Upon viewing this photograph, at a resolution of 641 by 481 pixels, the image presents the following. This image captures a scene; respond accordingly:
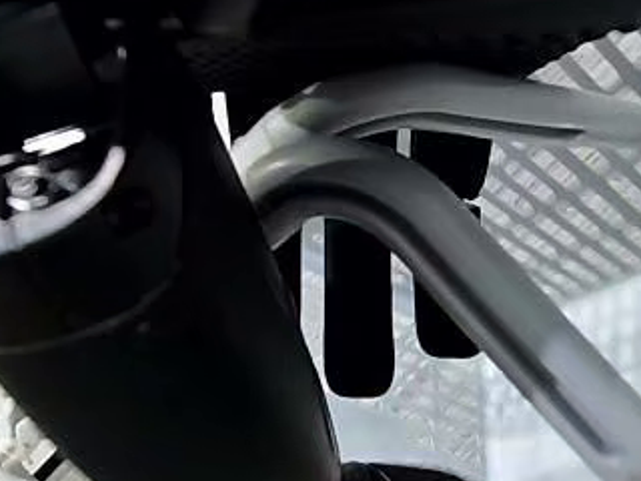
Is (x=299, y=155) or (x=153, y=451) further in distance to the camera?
(x=299, y=155)

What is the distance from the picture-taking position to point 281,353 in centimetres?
6.3

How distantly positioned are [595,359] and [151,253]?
0.260ft

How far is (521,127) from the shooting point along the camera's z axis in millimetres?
101

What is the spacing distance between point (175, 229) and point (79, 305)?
1.0cm

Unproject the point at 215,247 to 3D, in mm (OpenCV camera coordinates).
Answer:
(-10, 1, 54)

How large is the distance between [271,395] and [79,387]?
0.019 m

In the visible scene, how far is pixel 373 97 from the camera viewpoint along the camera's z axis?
80 millimetres

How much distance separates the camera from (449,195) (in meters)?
0.087

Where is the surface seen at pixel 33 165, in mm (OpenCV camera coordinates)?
(-26, -7, 54)

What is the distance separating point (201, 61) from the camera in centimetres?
6.6

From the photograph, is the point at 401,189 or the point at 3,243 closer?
the point at 3,243

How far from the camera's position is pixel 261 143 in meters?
0.082

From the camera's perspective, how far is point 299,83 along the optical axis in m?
0.079

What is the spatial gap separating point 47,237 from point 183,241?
0.011 m

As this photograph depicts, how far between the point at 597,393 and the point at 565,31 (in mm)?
61

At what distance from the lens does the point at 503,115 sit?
9.3cm

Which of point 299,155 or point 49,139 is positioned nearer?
point 49,139

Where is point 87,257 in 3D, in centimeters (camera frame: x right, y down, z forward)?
(-1.9, 0.1, 4.8)

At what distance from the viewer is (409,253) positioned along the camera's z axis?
0.085 meters
